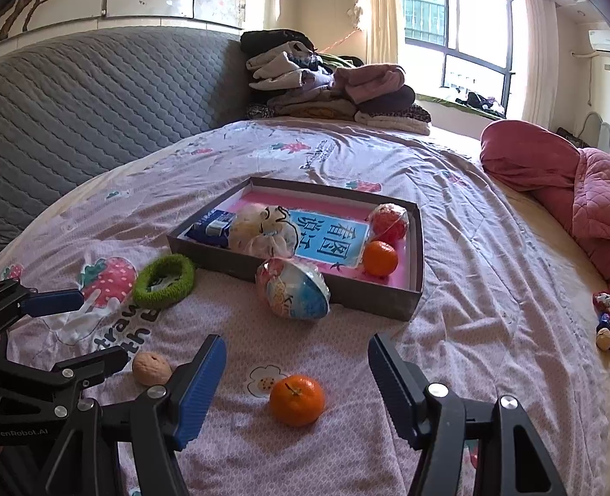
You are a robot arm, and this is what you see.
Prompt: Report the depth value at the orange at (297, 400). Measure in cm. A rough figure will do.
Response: 15 cm

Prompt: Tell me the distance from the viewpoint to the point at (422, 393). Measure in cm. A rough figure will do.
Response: 7 cm

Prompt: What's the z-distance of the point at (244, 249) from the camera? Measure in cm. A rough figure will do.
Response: 29 cm

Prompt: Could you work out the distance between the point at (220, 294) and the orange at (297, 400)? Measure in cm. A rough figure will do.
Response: 14 cm

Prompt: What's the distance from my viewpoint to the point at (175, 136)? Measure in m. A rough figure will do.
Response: 0.92 m

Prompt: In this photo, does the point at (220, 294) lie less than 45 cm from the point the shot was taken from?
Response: yes

